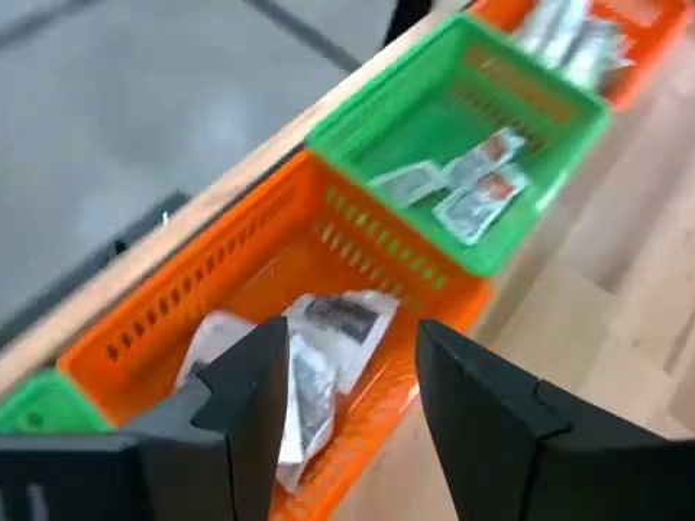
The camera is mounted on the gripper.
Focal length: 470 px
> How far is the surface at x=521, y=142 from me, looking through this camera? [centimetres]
31 centimeters, roughly.
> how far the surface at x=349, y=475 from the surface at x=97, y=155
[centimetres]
I'd say 131 centimeters.
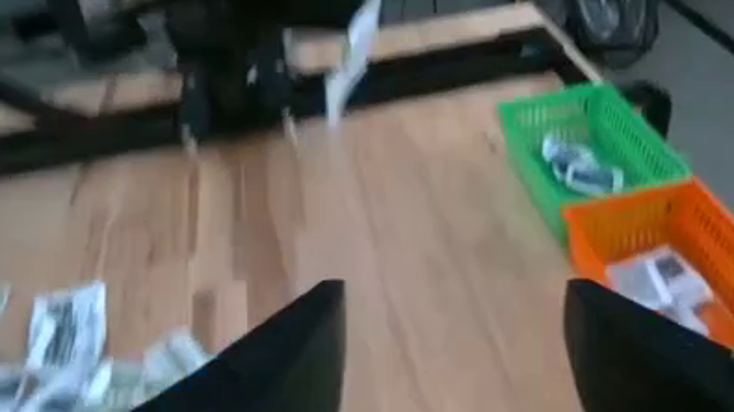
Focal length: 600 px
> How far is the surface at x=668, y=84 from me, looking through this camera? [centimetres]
211 centimeters, roughly.
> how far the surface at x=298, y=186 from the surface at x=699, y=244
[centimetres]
I'd say 35 centimeters.
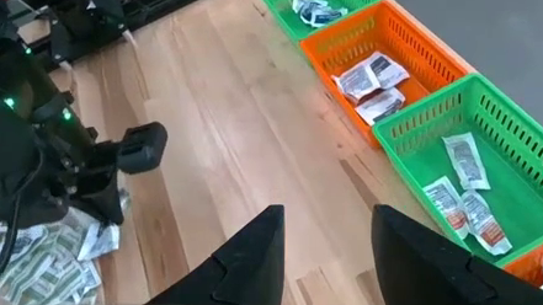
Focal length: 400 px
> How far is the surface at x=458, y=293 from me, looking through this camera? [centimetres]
6 centimeters, roughly.
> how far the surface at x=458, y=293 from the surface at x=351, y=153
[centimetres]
I'd say 35 centimeters.
